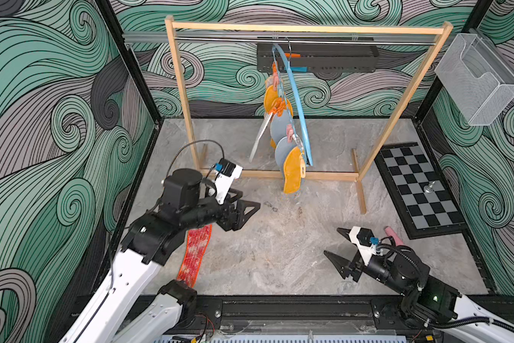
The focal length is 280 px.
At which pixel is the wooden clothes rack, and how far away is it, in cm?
(357, 174), 99.1 cm
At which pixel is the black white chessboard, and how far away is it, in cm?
(422, 203), 92.5 cm
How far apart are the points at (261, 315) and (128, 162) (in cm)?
71.9
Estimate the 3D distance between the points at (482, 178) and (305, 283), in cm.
67.0
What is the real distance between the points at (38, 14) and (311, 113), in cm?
95.8
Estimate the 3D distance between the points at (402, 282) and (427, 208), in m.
0.396
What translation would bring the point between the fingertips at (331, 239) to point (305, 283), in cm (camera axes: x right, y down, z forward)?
-6.3, 14.9, 6.0
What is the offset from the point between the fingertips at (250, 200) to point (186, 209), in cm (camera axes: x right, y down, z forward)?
-11.6, -1.2, -13.7
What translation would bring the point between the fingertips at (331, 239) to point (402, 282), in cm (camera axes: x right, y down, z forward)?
12.5, 4.1, -14.5
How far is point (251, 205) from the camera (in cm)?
63.2
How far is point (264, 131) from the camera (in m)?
0.817
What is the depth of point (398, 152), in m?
1.069
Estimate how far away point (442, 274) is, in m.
0.821
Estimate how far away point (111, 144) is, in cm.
94.6
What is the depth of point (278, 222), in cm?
92.3
